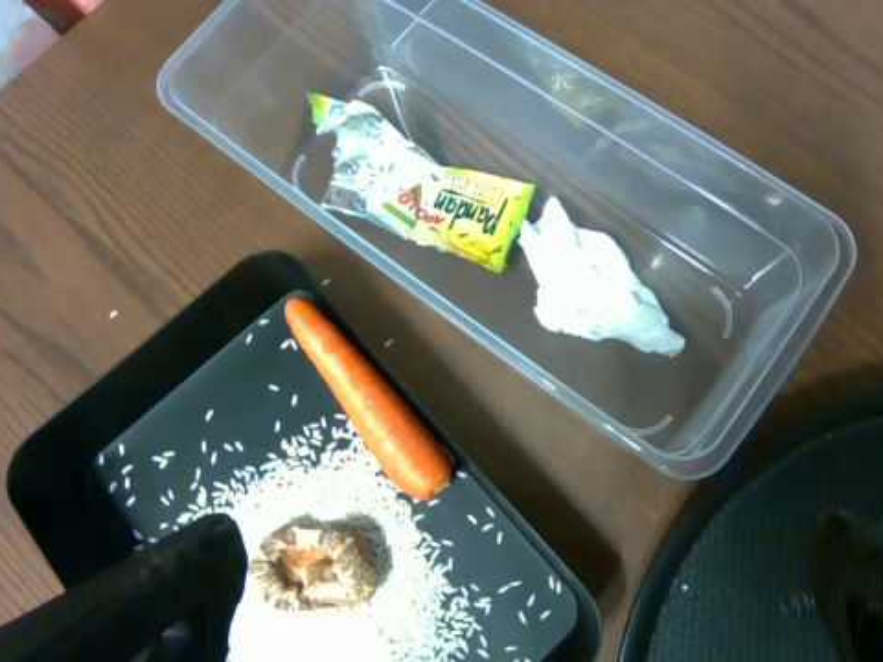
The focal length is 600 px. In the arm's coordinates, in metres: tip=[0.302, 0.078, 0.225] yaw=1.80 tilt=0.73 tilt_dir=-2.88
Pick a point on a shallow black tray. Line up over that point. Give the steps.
Shallow black tray: at (78, 526)
Where the gripper would land: (534, 510)
Gap right in the picture ≈ -0.249 m
Gap up in the picture ≈ -0.013 m
Picture right, in the arm's axes = (cos(yaw), sin(yaw)) = (cos(1.80), sin(1.80)) = (-0.227, 0.974)
Picture up, in the arm's axes = (-sin(yaw), cos(yaw)) = (-0.974, -0.227)
Move = gap right · picture right + gap up · picture up = -0.249 · (-0.227, 0.974) + (-0.013) · (-0.974, -0.227) = (0.069, -0.240) m
Target = tip + move = (0.302, 0.078) + (0.069, -0.240) = (0.371, -0.162) m
Distance to move = √(0.069² + (-0.240)²) = 0.250 m
Lined up before the move (within 0.02 m)? 0.250 ≥ 0.02, so no
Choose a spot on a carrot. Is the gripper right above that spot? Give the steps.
Carrot: at (405, 449)
Where the gripper would land: (534, 510)
Gap right in the picture ≈ -0.067 m
Gap up in the picture ≈ 0.030 m
Picture right, in the arm's axes = (cos(yaw), sin(yaw)) = (cos(1.80), sin(1.80)) = (-0.227, 0.974)
Picture up, in the arm's axes = (-sin(yaw), cos(yaw)) = (-0.974, -0.227)
Move = gap right · picture right + gap up · picture up = -0.067 · (-0.227, 0.974) + 0.030 · (-0.974, -0.227) = (-0.014, -0.072) m
Target = tip + move = (0.302, 0.078) + (-0.014, -0.072) = (0.288, 0.006) m
Distance to move = √((-0.014)² + (-0.072)²) = 0.073 m
Lined up (within 0.02 m)? 0.073 ≥ 0.02, so no
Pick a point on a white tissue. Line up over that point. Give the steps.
White tissue: at (598, 304)
Where the gripper would land: (534, 510)
Gap right in the picture ≈ 0.033 m
Gap up in the picture ≈ 0.106 m
Picture right, in the arm's axes = (cos(yaw), sin(yaw)) = (cos(1.80), sin(1.80)) = (-0.227, 0.974)
Picture up, in the arm's axes = (-sin(yaw), cos(yaw)) = (-0.974, -0.227)
Move = gap right · picture right + gap up · picture up = 0.033 · (-0.227, 0.974) + 0.106 · (-0.974, -0.227) = (-0.111, 0.008) m
Target = tip + move = (0.302, 0.078) + (-0.111, 0.008) = (0.191, 0.086) m
Distance to move = √((-0.111)² + 0.008²) = 0.111 m
Lined up before the move (within 0.02 m)? 0.111 ≥ 0.02, so no
